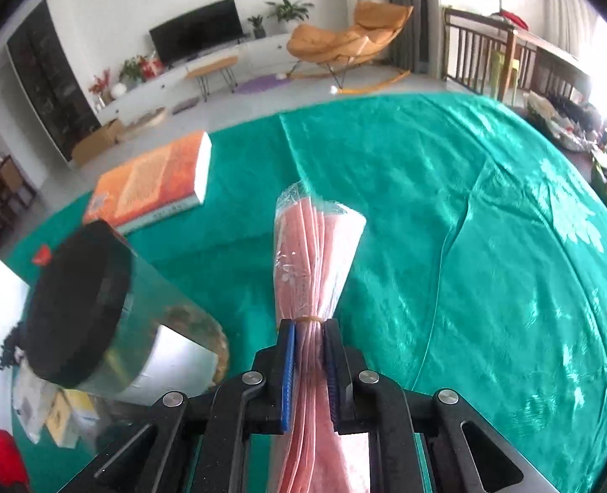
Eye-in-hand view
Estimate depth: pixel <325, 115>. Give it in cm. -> 35.0 centimeters
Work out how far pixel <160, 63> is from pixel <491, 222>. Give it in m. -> 2.863 meters
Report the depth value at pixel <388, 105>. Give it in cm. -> 35.4 centimeters
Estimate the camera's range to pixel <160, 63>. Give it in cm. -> 178.4 centimeters
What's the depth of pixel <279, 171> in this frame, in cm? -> 28.2 centimeters
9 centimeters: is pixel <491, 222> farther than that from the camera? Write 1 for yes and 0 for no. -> 1
